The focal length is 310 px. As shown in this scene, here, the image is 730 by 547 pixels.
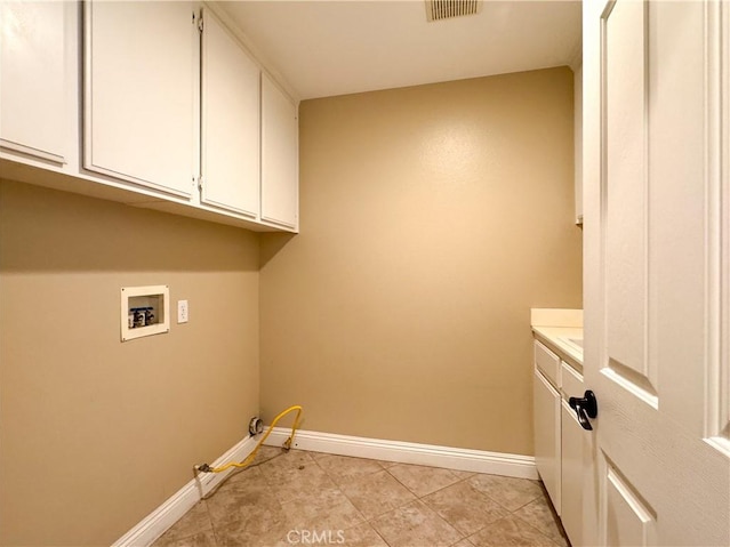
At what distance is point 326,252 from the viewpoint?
2.24m

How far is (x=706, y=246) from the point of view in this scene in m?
0.43

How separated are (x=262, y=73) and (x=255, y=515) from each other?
7.95ft

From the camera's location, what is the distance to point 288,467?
1998 mm

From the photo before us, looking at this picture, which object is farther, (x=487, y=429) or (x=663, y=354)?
(x=487, y=429)

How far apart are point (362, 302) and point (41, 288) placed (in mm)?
1574

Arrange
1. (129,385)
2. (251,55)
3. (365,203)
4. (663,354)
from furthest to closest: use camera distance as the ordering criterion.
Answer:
(365,203) → (251,55) → (129,385) → (663,354)

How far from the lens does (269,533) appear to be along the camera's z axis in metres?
1.47

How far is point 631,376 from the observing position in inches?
25.2

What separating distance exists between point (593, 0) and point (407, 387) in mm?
1999

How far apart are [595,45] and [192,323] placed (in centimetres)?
200

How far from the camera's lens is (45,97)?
81 cm

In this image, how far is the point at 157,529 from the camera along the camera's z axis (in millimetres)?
1439

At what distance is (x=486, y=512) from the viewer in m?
1.61

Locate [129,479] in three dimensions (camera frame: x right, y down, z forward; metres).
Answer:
(-1.04, 0.90, 1.36)

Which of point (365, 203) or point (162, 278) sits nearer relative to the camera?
point (162, 278)

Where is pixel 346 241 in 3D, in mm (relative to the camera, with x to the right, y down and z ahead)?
(-132, -229, 2205)

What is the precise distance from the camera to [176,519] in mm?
1541

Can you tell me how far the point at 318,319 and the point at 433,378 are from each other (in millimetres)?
901

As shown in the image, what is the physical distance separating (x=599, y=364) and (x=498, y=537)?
48.5 inches

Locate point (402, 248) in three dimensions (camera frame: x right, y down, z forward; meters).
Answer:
(0.26, -0.17, 2.11)

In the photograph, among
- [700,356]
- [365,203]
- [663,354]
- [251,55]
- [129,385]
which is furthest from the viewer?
[365,203]

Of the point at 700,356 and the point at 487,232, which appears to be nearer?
the point at 700,356
